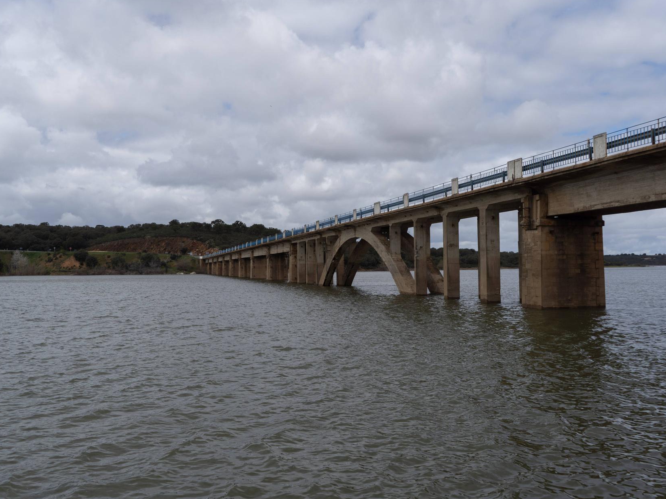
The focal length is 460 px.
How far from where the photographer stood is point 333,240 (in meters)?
60.7

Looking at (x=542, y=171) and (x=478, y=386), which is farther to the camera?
(x=542, y=171)

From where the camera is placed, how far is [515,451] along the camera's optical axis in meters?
7.22

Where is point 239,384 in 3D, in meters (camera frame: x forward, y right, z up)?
(11.50, -2.37, -3.44)

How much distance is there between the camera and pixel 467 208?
34.0 meters

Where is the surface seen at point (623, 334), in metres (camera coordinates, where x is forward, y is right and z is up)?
(18.73, 11.88, -3.49)

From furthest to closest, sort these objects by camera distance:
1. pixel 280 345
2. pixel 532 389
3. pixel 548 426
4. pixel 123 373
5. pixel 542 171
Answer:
pixel 542 171, pixel 280 345, pixel 123 373, pixel 532 389, pixel 548 426

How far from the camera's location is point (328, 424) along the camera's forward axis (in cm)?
854

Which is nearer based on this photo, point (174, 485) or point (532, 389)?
point (174, 485)

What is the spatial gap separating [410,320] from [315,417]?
15766 mm

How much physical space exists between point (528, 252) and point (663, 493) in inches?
920

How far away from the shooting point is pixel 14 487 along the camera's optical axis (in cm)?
627

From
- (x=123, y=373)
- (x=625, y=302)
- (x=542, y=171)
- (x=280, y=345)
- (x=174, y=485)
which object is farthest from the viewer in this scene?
(x=625, y=302)

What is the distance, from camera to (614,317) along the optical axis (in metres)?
24.5

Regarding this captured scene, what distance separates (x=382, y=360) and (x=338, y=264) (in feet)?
156

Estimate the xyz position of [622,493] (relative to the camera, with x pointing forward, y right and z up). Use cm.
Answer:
(585, 370, -313)

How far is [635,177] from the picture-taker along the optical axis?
2192 centimetres

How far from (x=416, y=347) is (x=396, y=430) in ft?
27.6

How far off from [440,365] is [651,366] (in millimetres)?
5891

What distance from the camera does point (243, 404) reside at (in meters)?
9.86

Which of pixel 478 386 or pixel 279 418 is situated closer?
pixel 279 418

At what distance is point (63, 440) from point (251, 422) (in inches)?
130

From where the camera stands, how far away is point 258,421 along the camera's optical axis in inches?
346
